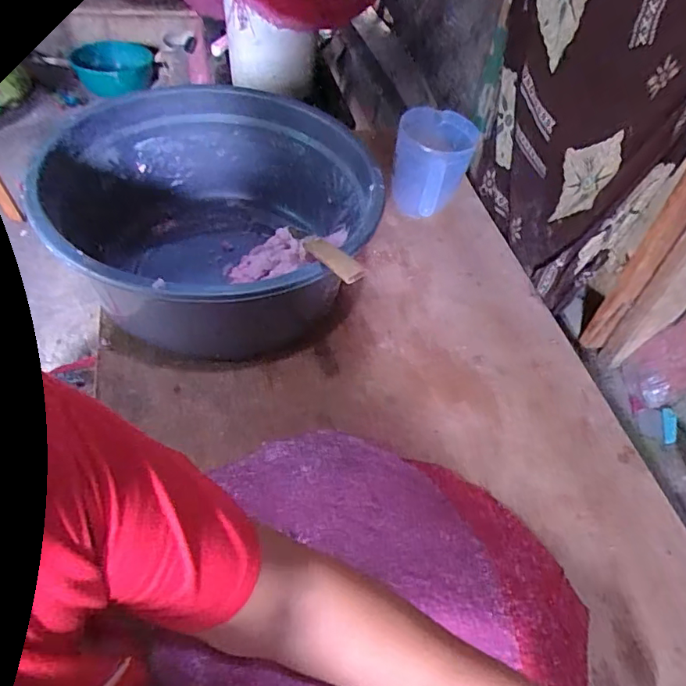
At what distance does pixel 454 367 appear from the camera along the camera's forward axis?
0.724 meters

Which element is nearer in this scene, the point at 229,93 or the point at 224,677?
the point at 224,677

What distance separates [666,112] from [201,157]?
0.619 metres

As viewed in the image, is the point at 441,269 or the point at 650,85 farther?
the point at 441,269

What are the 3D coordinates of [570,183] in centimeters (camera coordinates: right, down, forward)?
(32.8, -23.0, 76.7)

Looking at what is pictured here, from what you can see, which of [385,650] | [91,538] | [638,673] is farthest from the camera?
[638,673]

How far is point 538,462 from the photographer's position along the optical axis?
24.95 inches

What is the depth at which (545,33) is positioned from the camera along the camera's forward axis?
770 millimetres

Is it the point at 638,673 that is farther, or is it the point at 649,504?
the point at 649,504

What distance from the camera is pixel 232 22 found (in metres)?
1.097

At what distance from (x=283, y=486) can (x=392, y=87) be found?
142.8cm

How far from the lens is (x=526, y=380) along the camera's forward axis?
715 mm

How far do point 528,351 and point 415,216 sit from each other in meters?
0.299

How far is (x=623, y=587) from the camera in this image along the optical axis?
55.9 cm

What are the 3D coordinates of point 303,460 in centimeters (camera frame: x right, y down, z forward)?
(-4.4, 13.0, 58.9)

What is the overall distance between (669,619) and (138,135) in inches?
33.79

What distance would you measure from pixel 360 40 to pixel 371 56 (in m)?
0.058

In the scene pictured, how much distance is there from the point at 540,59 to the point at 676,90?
26.9cm

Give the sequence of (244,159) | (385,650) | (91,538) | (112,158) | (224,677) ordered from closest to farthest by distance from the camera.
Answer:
(91,538)
(385,650)
(224,677)
(112,158)
(244,159)

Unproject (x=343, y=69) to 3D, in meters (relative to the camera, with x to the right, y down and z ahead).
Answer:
(0.001, -0.856, 1.665)

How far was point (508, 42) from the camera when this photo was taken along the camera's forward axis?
3.118 ft

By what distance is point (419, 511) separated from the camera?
22.33 inches

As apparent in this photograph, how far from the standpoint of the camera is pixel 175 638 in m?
0.473
